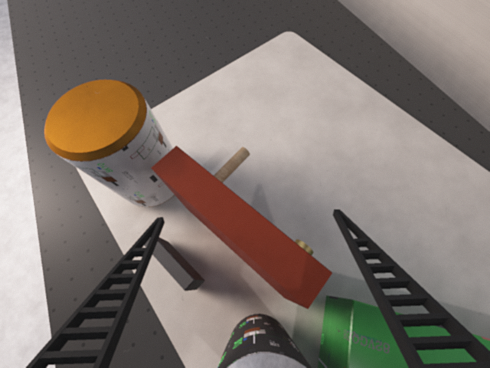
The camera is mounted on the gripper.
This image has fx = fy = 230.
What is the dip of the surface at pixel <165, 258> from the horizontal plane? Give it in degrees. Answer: 0 degrees.
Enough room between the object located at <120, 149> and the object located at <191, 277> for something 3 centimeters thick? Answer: Yes.
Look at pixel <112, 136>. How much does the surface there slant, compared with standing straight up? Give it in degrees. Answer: 89 degrees.
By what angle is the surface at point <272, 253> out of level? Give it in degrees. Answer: 0 degrees.
